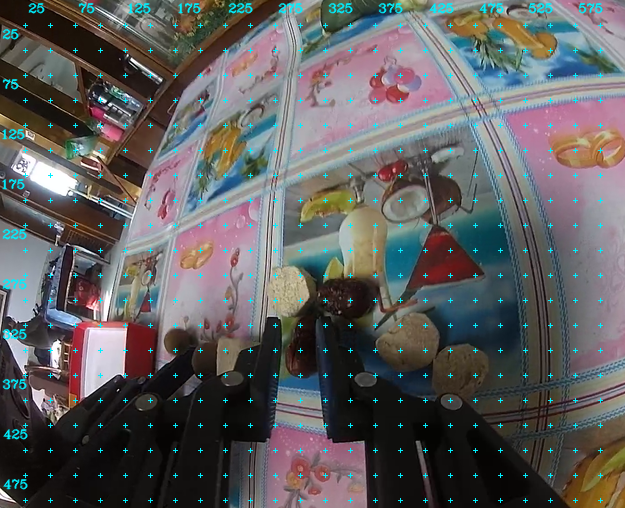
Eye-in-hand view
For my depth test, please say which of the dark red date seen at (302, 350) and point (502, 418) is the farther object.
dark red date seen at (302, 350)
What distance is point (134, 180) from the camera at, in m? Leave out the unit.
1.726
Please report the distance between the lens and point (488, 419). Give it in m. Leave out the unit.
0.078
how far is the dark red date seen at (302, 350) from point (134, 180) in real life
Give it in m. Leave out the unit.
2.155
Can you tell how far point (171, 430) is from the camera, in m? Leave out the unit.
0.059
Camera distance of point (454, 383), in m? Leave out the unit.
0.082
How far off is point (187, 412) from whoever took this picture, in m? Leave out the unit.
0.064
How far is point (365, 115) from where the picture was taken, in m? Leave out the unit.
0.168
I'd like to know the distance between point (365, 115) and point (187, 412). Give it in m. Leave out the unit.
0.185
